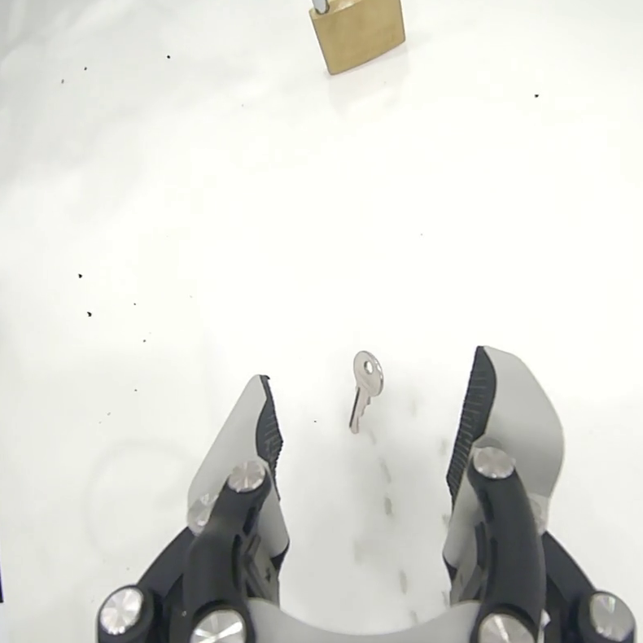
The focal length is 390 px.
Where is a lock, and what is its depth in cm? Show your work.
Pixel: (359, 27)
Endpoints: (311, 22), (401, 9)
Size in pixels = √((401 − 311)² + (22 − 9)²) = 91 px
Physical size ≈ 4.4 cm
Distance = focal length × physical size ÷ size in pixels = 390 × 4.4 ÷ 91 = 18.9 cm
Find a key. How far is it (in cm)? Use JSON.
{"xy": [365, 391], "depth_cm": 16.6}
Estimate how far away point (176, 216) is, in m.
0.213
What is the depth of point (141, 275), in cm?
21.2
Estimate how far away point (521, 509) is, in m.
0.076
